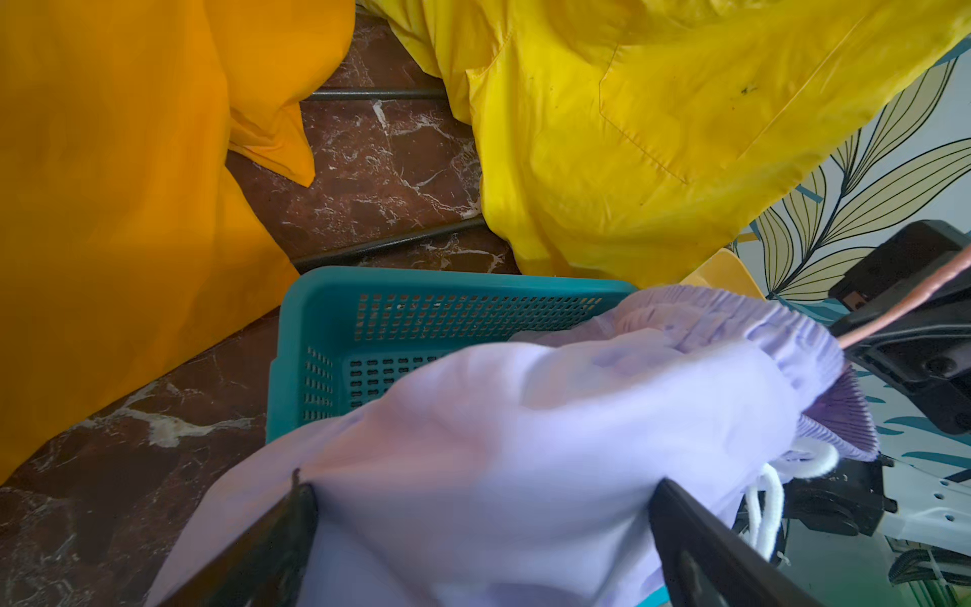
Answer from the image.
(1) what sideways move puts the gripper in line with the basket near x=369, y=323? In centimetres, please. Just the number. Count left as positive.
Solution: 10.2
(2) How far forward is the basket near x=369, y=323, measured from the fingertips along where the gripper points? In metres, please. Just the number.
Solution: 0.199
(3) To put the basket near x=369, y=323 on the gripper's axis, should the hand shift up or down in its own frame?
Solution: down
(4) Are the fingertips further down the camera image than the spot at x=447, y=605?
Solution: no
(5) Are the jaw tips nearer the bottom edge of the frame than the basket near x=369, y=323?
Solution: yes
